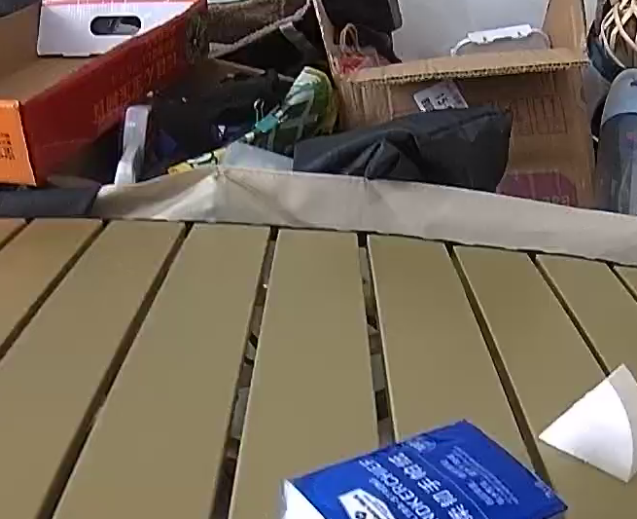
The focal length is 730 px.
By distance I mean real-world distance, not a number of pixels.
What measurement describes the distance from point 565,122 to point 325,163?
25.1cm

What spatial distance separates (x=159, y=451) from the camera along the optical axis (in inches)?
10.45

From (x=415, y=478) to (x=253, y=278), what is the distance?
0.743 feet

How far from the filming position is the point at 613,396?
26.3 centimetres

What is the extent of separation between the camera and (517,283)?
450 millimetres

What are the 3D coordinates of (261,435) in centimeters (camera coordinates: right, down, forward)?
(-2.3, 6.9, 27.9)

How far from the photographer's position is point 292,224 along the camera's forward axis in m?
0.53

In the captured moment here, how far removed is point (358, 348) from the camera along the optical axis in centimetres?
35.2

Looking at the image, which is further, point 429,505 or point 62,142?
point 62,142

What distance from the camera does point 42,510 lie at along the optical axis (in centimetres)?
22.9

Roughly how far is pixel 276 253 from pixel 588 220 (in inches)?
10.04

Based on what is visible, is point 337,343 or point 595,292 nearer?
point 337,343

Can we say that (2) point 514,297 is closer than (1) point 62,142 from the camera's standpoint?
Yes

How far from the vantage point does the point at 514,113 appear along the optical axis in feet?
2.14

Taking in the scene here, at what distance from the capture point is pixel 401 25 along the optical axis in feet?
2.91

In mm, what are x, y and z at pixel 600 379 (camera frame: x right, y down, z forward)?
(143, 57, 345)

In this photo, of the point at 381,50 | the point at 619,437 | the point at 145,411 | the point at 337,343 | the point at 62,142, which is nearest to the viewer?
the point at 619,437

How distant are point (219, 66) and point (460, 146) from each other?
15.18 inches

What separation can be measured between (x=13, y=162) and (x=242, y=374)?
0.32 meters

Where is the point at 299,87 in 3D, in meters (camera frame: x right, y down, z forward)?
(-0.018, -0.166, 0.686)

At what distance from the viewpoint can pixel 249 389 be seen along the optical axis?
32.1 centimetres

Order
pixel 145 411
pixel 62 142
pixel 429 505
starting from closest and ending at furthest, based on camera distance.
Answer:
pixel 429 505, pixel 145 411, pixel 62 142

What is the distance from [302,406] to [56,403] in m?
0.10
